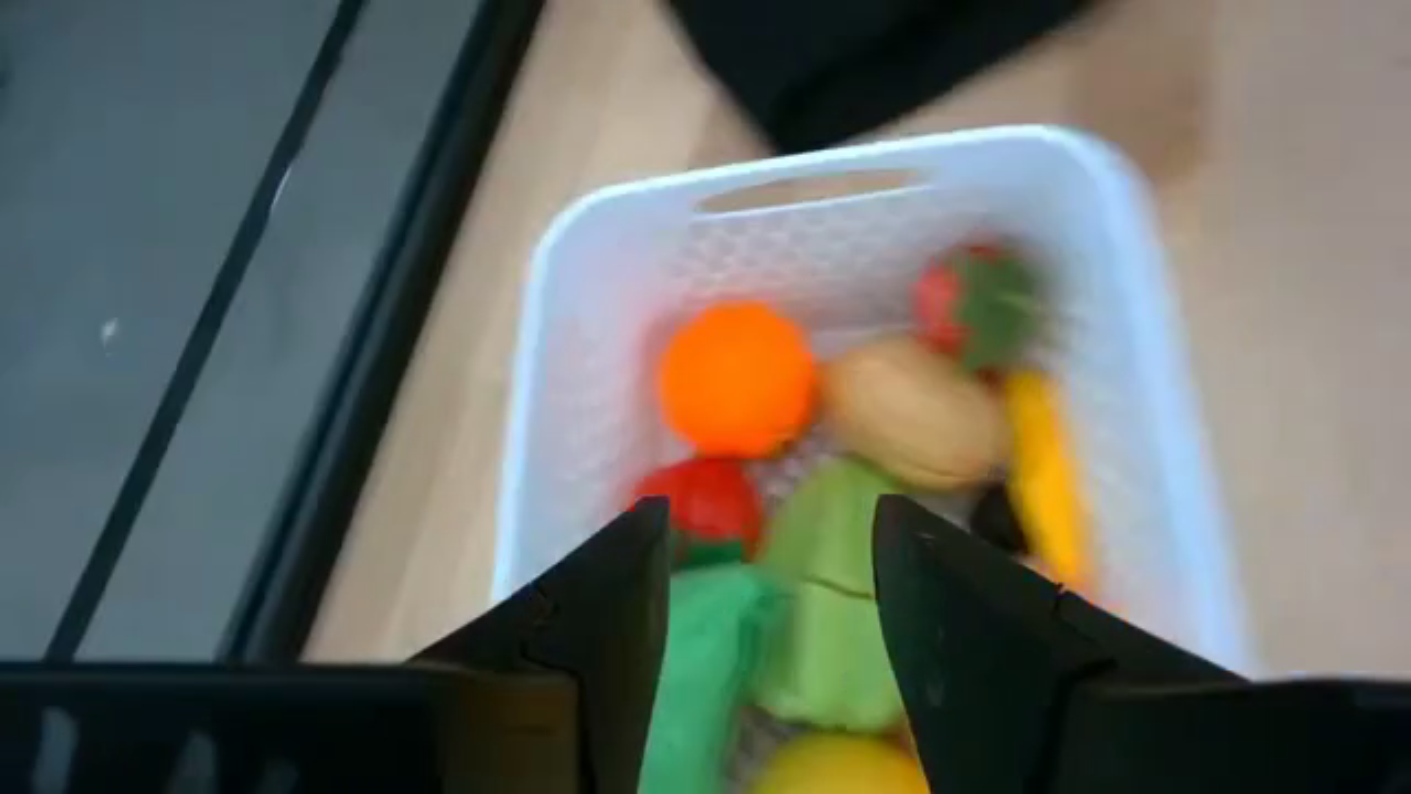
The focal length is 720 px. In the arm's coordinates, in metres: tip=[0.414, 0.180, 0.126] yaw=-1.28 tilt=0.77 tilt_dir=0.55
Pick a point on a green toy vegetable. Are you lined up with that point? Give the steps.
Green toy vegetable: at (825, 684)
Spot straight below the gripper: (830, 592)
Offset right in the image ≈ -0.002 m
Offset up in the image ≈ -0.021 m
Image right, in the arm's axes = (cos(yaw), sin(yaw)) = (cos(-1.28), sin(-1.28)) = (0.287, -0.958)
Image up, in the arm's axes = (-sin(yaw), cos(yaw)) = (0.958, 0.287)
Move = offset right * image right + offset up * image up = -0.002 * (0.287, -0.958) + (-0.021) * (0.958, 0.287) = (-0.021, -0.004) m
Goal = tip + move = (0.414, 0.180) + (-0.021, -0.004) = (0.393, 0.176) m
Length of the move = sqrt((-0.021)^2 + (-0.004)^2) = 0.021 m
Lined up (within 0.02 m)? 0.021 >= 0.02, so no
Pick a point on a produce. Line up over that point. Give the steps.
Produce: at (913, 415)
Spot straight below the gripper: (830, 592)
Offset right in the image ≈ 0.025 m
Offset up in the image ≈ 0.049 m
Image right, in the arm's axes = (cos(yaw), sin(yaw)) = (cos(-1.28), sin(-1.28)) = (0.287, -0.958)
Image up, in the arm's axes = (-sin(yaw), cos(yaw)) = (0.958, 0.287)
Move = offset right * image right + offset up * image up = 0.025 * (0.287, -0.958) + 0.049 * (0.958, 0.287) = (0.054, -0.010) m
Goal = tip + move = (0.414, 0.180) + (0.054, -0.010) = (0.468, 0.170) m
Length of the move = sqrt(0.054^2 + (-0.010)^2) = 0.055 m
Lined up already (within 0.02 m)? 0.055 >= 0.02, so no
